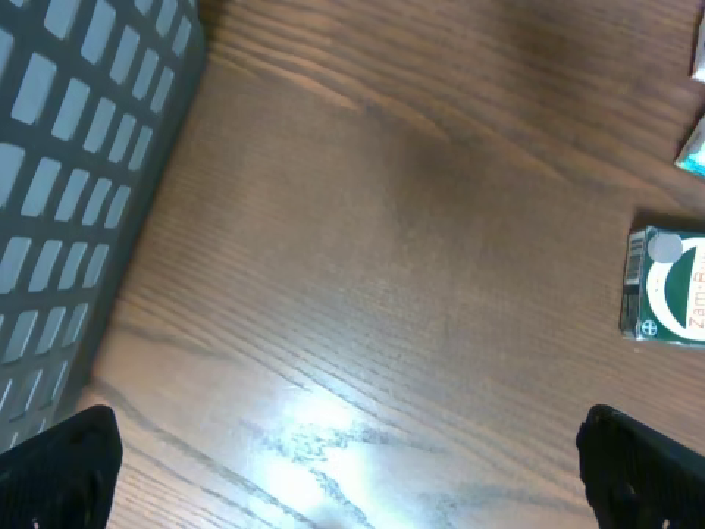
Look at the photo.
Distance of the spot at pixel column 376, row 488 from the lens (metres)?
0.296 metres

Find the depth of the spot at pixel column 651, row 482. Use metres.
0.075 metres

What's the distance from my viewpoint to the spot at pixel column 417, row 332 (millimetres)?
299 millimetres

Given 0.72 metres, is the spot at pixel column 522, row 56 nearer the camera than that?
yep

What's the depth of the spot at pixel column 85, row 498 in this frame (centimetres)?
8.3 centimetres

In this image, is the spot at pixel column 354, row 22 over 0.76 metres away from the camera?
nope

